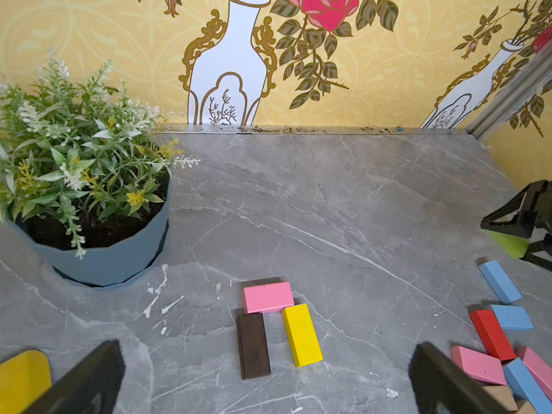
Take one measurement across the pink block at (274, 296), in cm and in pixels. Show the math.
True size ≈ 6.1 cm
Edges: (243, 302), (292, 293)
Size in pixels = √((292 − 243)² + (302 − 293)²) = 50 px
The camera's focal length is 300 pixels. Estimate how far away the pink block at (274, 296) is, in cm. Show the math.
Distance = focal length × true size ÷ size in pixels = 300 × 6.1 ÷ 50 = 36.6 cm
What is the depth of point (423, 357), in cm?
8.9
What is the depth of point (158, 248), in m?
0.336
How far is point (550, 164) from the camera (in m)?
0.656
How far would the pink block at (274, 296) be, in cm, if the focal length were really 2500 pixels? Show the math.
Distance = focal length × true size ÷ size in pixels = 2500 × 6.1 ÷ 50 = 305.0 cm
